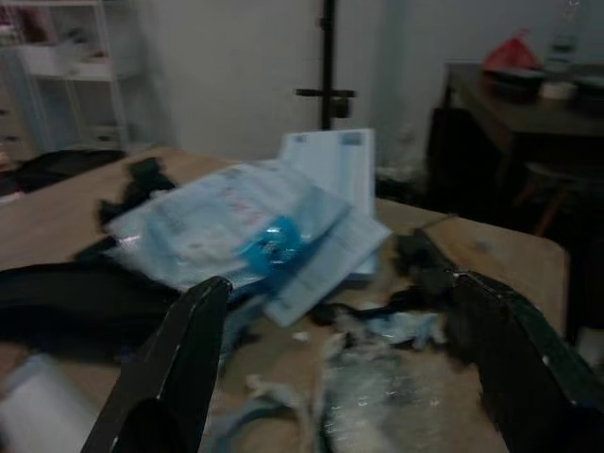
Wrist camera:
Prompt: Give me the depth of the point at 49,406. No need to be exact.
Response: From the lens, the point at 49,406 is about 26 centimetres away.

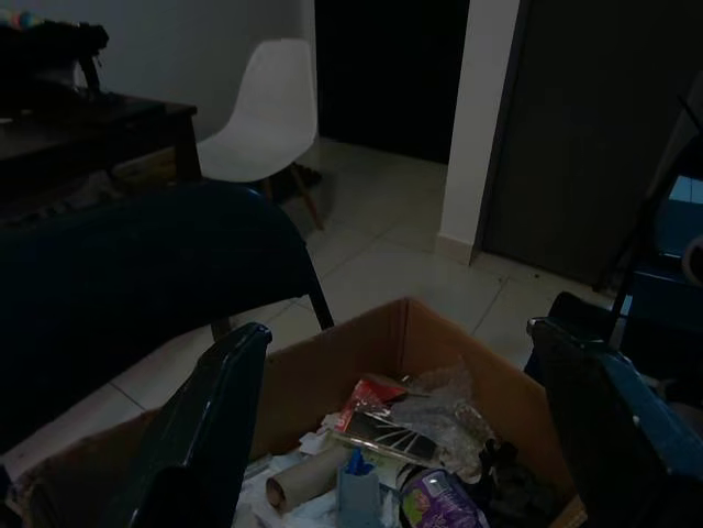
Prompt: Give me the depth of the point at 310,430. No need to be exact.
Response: From the lens, the point at 310,430 is about 59 centimetres away.

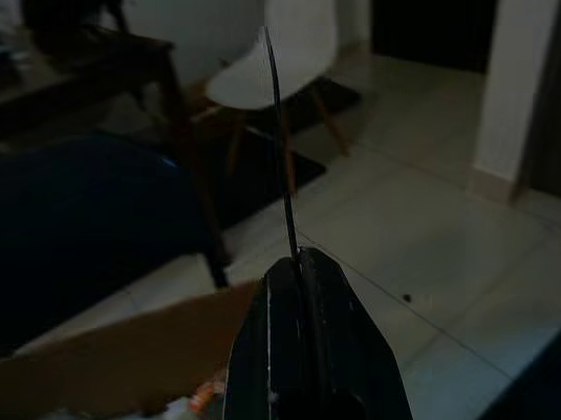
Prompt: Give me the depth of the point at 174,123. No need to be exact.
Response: From the lens, the point at 174,123 is about 102 centimetres away.

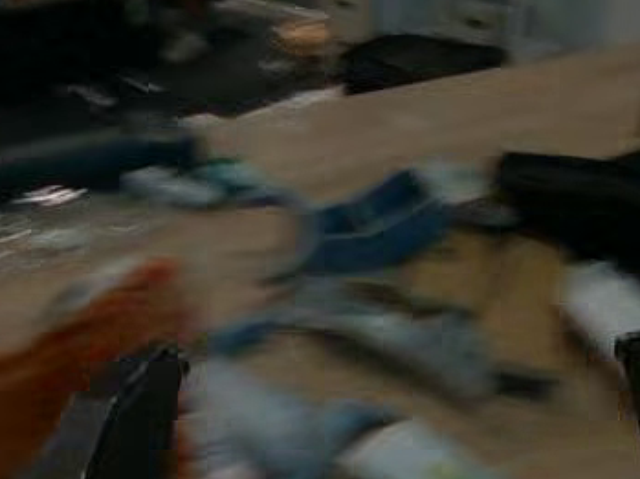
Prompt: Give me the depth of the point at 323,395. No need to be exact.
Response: From the lens, the point at 323,395 is about 34 centimetres away.

